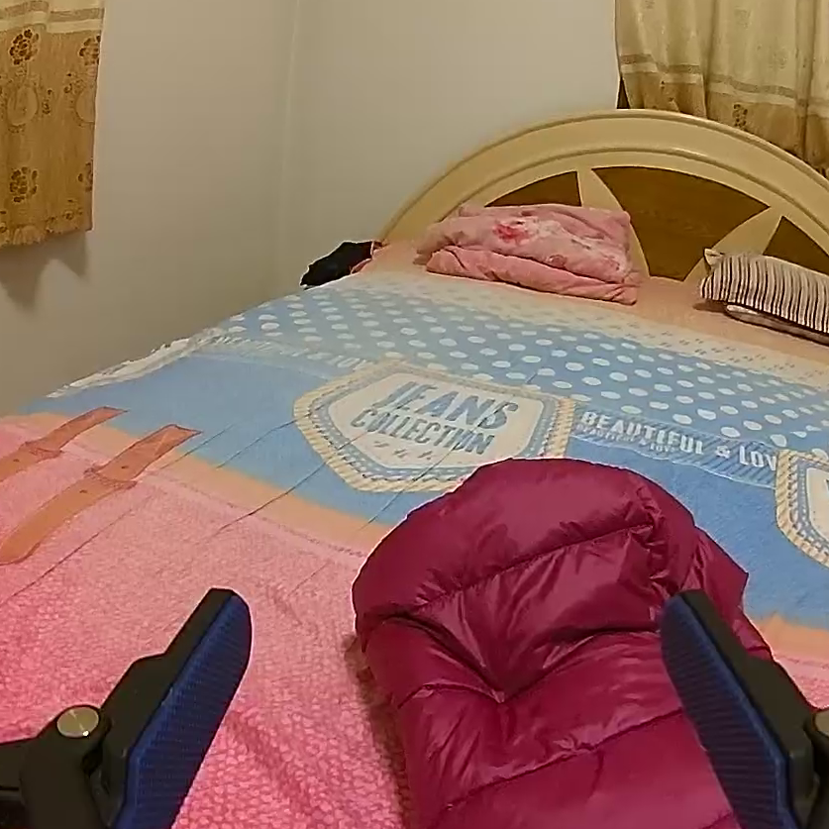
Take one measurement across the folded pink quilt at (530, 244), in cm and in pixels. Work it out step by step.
Real size ≈ 54.7 cm
Edges: (428, 229), (634, 260)
Apparent size = √((634 − 428)² + (260 − 229)²) = 208 px
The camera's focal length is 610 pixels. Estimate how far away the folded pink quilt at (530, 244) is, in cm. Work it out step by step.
Depth = focal length × real size ÷ apparent size = 610 × 54.7 ÷ 208 = 160.4 cm
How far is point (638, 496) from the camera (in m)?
0.33
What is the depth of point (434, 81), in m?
1.82
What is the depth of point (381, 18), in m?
1.78
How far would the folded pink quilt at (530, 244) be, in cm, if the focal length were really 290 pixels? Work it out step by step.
Depth = focal length × real size ÷ apparent size = 290 × 54.7 ÷ 208 = 76.3 cm
